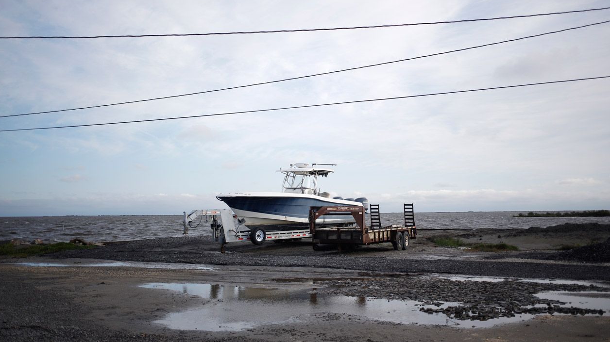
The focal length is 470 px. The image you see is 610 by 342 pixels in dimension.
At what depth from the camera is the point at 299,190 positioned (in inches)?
947

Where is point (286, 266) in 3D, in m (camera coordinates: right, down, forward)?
(-0.58, 2.98, 14.45)

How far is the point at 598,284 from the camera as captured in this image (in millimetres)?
9818

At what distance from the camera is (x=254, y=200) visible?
2091 cm

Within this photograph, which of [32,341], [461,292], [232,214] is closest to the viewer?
[32,341]

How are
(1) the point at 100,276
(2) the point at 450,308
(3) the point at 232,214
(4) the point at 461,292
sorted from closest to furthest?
(2) the point at 450,308 < (4) the point at 461,292 < (1) the point at 100,276 < (3) the point at 232,214

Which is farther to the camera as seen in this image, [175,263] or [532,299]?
[175,263]

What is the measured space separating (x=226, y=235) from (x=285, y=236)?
2754 millimetres

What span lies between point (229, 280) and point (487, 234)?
22.5m

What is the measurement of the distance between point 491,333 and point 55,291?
329 inches

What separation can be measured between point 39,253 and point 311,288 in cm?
1588

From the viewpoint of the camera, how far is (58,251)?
2175 cm

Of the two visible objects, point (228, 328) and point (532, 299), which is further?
point (532, 299)

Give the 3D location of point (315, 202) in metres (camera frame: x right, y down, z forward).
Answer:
(0.53, 1.53, 22.73)

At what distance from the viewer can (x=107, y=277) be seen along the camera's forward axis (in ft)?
39.3

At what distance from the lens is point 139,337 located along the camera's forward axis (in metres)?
5.95

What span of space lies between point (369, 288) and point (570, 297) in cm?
369

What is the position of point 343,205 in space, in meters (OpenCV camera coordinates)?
(1.97, 1.79, 23.76)

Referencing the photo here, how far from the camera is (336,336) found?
19.6 ft

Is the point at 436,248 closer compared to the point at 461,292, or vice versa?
the point at 461,292

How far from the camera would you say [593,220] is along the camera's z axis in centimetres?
6250

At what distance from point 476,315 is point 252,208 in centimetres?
1482

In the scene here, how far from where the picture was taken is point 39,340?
5.71 meters
